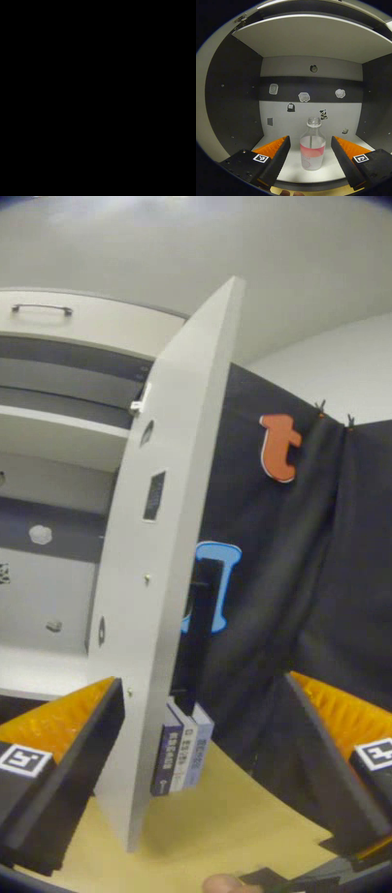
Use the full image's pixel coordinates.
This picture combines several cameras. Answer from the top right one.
Prompt: how far away is the back wall at <305, 113> from the camera in this shot
Response: Approximately 14.4 in

Prompt: Checking: how far is the point at <339, 79> from my camera right now?
Response: Approximately 13.3 in

Prompt: What's the camera depth reading for the point at <351, 101>?
Response: Approximately 13.5 in

Prompt: Estimate depth: the point at <310, 71>.
Response: Approximately 13.6 in

